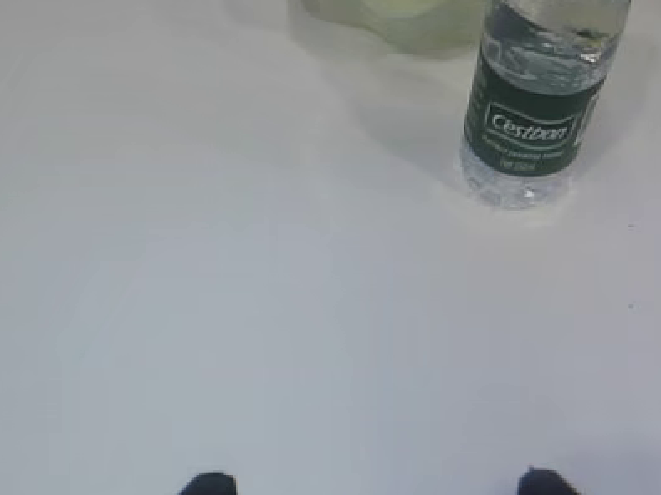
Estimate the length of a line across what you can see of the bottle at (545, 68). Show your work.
True size ≈ 5.6 cm
Edges: (479, 52), (600, 83)
Apparent size = √((600 − 479)² + (83 − 52)²) = 125 px
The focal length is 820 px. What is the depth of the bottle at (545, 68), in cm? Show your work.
Depth = focal length × true size ÷ apparent size = 820 × 5.6 ÷ 125 = 36.7 cm
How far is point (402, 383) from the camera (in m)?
0.384
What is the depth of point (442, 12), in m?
0.458
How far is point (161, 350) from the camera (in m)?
0.391
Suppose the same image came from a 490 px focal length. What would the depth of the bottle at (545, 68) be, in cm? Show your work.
Depth = focal length × true size ÷ apparent size = 490 × 5.6 ÷ 125 = 22.0 cm
